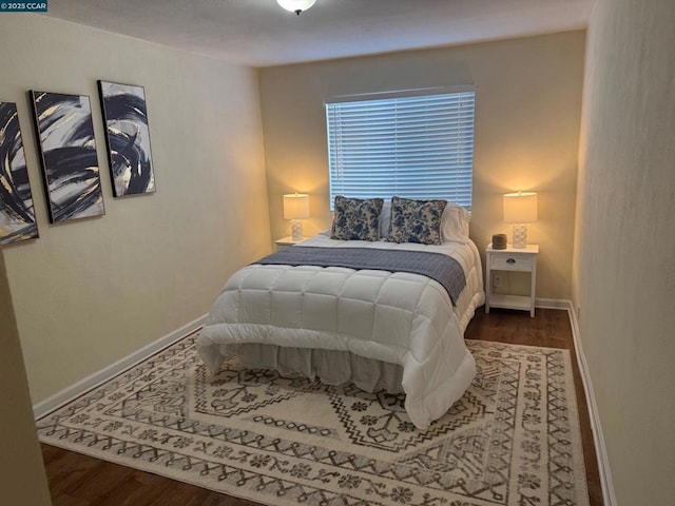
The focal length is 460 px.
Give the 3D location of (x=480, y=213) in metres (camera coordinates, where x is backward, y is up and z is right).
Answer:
(-4.38, 0.38, 1.36)

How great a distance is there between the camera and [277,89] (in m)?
4.93

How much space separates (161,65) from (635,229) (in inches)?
139

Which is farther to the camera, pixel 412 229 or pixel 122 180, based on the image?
pixel 412 229

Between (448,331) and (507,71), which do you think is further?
(507,71)

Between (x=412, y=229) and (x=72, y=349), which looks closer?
(x=72, y=349)

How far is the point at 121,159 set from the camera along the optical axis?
3.34 meters

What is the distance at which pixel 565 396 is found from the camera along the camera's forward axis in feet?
8.95

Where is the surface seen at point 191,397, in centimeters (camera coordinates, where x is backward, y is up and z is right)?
(-293, -93, -93)

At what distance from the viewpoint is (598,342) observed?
236cm

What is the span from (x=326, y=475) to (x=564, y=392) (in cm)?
157

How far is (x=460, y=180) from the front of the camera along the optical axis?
4.44 m

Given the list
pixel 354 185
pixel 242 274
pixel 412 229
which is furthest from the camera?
pixel 354 185

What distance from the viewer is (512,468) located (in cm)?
215

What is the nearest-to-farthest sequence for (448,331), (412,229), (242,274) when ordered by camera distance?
(448,331) < (242,274) < (412,229)

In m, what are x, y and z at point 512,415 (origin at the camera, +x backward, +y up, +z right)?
(-2.56, -0.91, 0.98)

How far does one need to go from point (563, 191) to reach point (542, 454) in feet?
8.51

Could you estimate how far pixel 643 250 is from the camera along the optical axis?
1.44m

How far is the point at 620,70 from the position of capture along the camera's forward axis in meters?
2.03

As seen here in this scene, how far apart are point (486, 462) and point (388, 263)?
146 cm

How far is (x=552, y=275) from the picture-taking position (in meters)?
4.25

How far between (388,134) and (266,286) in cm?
234

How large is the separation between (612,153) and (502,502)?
1663 millimetres
